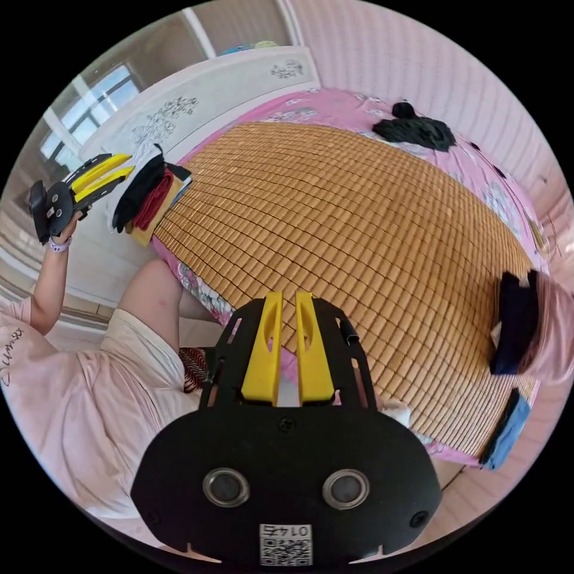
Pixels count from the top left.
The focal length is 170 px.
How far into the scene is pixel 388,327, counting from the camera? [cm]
27.9 cm
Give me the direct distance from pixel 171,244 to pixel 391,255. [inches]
24.2 in
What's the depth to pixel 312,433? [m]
0.041 m
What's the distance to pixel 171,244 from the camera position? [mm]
448 mm
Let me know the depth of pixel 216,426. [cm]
4.1 cm
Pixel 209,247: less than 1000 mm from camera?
Yes
